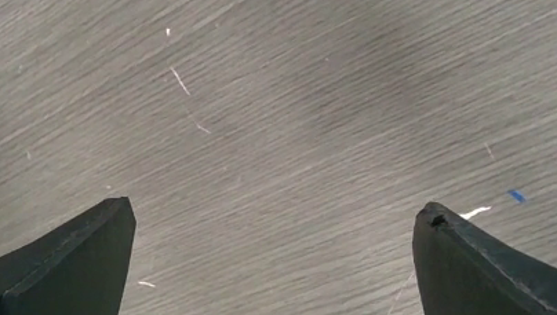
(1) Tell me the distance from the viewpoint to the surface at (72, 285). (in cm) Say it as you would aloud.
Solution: Eleven centimetres
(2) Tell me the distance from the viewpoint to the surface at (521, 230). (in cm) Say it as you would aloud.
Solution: Twenty-six centimetres
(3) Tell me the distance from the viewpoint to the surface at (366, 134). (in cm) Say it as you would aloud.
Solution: Twenty-seven centimetres
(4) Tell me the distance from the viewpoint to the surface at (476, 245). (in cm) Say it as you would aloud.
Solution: Eleven centimetres
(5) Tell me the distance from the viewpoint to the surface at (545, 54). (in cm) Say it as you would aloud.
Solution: Twenty-four centimetres
